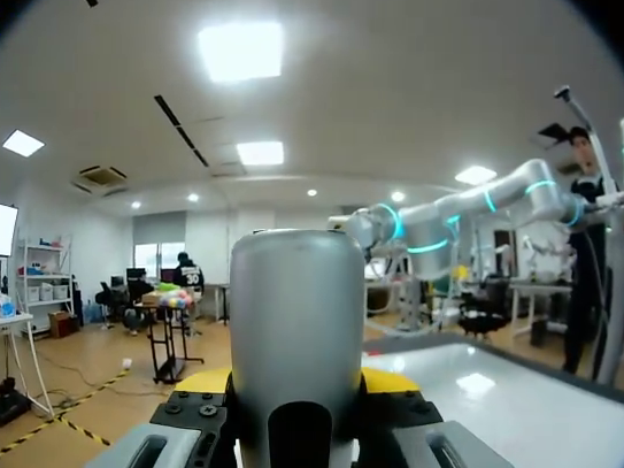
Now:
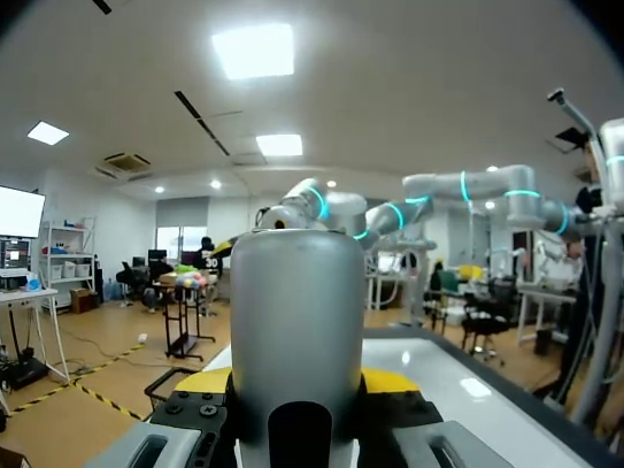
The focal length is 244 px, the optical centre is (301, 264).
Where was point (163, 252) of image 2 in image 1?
[142, 270]
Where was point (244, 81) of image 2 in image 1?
[228, 83]
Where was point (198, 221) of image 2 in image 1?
[176, 237]
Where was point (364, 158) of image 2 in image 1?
[347, 164]
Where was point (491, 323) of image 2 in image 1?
[487, 321]
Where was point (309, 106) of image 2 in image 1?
[293, 111]
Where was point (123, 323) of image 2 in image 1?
[105, 348]
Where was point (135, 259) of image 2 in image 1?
[113, 278]
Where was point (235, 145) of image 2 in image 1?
[214, 155]
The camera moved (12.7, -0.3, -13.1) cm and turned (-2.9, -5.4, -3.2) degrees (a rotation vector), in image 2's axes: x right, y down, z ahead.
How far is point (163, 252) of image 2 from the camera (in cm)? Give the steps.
Match in image 1: (142, 270)
Lens distortion: too large to triangulate
Depth by eye ≈ 479.4 cm
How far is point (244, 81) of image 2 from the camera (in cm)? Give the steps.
Match in image 1: (228, 83)
Lens distortion: too large to triangulate
Depth by eye ≈ 173.6 cm
